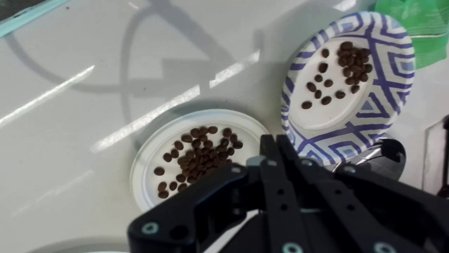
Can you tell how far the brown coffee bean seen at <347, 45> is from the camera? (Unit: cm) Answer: 24.5 cm
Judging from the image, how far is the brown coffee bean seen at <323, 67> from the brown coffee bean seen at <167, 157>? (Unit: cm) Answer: 17.4 cm
